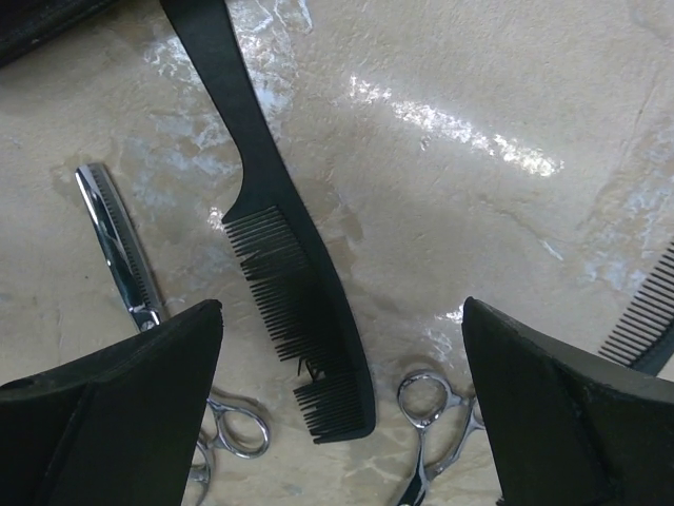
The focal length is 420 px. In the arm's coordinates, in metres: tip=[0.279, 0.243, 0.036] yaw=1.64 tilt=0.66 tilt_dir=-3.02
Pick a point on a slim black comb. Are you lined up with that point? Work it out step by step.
Slim black comb: pixel (285, 265)
Spot straight below the gripper: (344, 289)
Gap right in the picture ≈ -0.024 m
Gap up in the picture ≈ 0.011 m
Picture right, in the arm's axes = (cos(yaw), sin(yaw)) = (cos(1.64), sin(1.64)) = (-0.069, 0.998)
Picture up, in the arm's axes = (-sin(yaw), cos(yaw)) = (-0.998, -0.069)
Move = gap right × picture right + gap up × picture up = -0.024 × (-0.069, 0.998) + 0.011 × (-0.998, -0.069) = (-0.009, -0.025) m
Target = tip + move = (0.279, 0.243) + (-0.009, -0.025) = (0.270, 0.218) m
Length of the move = √((-0.009)² + (-0.025)²) = 0.027 m
Lined up (within 0.02 m)? 0.027 ≥ 0.02, so no
